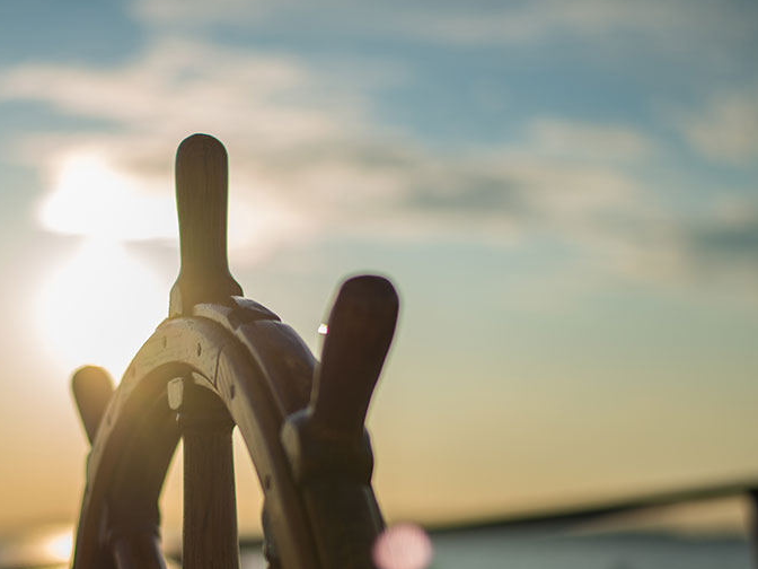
Question: Give me the range from the camera to the silhouetted handle tip @ (202, 226).
a) 174 cm b) 107 cm
Answer: a) 174 cm

Question: Does the silhouetted handle tip @ (202, 226) measure less than 8 cm from side to side?
a) Yes b) No
Answer: a) Yes

Question: Along whichever side is longest, how long is the silhouetted handle tip @ (202, 226)?
a) 15 cm b) 39 cm c) 62 cm d) 24 cm
Answer: a) 15 cm

Question: Work out how far the wooden spoke @ (208, 561) is from the camera's viewpoint.
a) 172 cm b) 39 cm c) 82 cm
Answer: a) 172 cm

